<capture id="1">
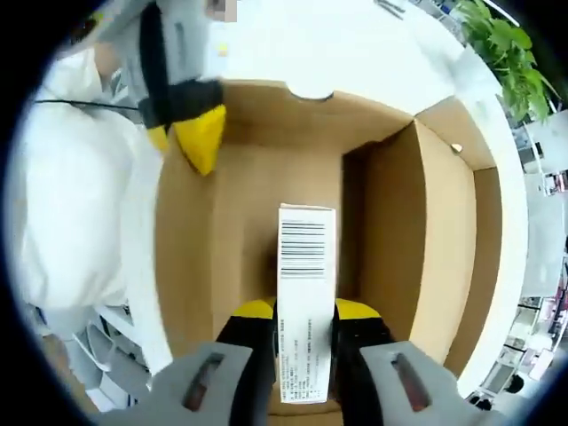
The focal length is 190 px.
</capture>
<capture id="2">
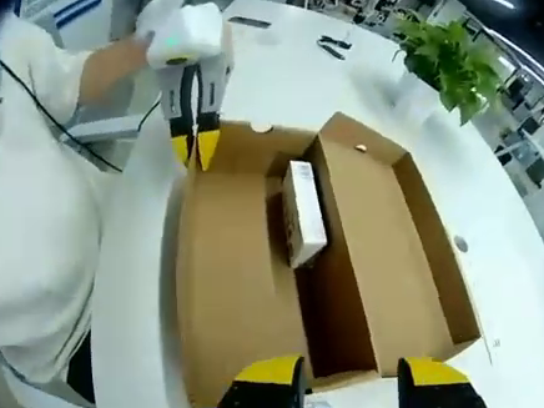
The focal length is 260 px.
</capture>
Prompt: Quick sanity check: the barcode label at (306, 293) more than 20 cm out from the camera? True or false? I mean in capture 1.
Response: False

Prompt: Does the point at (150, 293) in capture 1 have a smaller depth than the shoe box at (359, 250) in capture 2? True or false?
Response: True

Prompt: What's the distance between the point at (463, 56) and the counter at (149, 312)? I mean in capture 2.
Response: 79.9 cm

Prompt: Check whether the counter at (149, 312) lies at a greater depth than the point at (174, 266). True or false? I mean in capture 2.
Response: False

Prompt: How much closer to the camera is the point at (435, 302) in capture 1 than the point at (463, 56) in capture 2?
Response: 35.4 cm

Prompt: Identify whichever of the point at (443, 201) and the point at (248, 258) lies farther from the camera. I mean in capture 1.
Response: The point at (248, 258)

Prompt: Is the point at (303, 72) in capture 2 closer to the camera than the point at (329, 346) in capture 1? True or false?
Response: False

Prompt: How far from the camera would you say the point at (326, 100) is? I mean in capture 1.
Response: 10.0 cm

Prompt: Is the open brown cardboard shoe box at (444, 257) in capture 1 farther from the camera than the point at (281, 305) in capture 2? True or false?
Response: False

